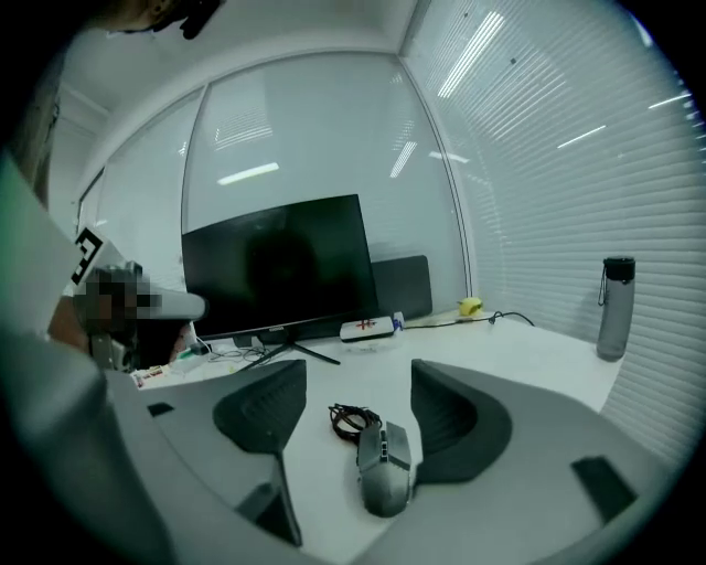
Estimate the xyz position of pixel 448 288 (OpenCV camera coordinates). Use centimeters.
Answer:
(40.1, 3.1, 67.2)

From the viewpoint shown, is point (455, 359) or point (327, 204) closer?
point (455, 359)

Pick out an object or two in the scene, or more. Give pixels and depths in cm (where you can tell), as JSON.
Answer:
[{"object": "large dark monitor", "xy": [281, 266], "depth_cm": 45.4}, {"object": "grey computer mouse", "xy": [385, 469]}, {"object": "grey bottle", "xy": [614, 310]}]

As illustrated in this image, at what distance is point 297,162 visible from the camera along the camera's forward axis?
1.900 feet

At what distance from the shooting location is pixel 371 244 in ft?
2.073

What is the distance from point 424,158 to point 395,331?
0.747 m

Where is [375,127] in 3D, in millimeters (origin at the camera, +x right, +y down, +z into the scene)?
(87, -697, 595)

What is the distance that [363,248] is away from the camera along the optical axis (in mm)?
483

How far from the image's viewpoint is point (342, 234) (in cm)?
47.4

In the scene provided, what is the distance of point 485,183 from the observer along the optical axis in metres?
0.478

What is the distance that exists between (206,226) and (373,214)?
23.29 inches

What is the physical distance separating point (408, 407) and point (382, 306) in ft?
1.255

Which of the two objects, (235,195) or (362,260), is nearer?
(362,260)

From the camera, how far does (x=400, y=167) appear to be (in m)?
0.619

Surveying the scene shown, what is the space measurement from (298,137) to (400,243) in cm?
64.1

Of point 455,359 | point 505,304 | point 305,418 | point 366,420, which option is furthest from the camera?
point 505,304

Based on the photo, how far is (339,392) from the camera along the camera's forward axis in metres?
0.316

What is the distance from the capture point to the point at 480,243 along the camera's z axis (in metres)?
0.592
